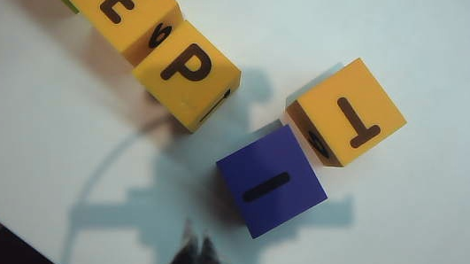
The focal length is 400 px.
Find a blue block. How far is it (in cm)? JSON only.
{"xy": [269, 176], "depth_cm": 24.4}
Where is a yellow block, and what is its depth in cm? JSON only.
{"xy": [346, 114], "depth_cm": 25.1}
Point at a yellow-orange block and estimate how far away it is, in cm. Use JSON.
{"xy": [187, 73], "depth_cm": 25.4}
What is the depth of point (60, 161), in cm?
29.1
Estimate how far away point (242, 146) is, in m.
0.296
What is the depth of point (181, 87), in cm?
25.2
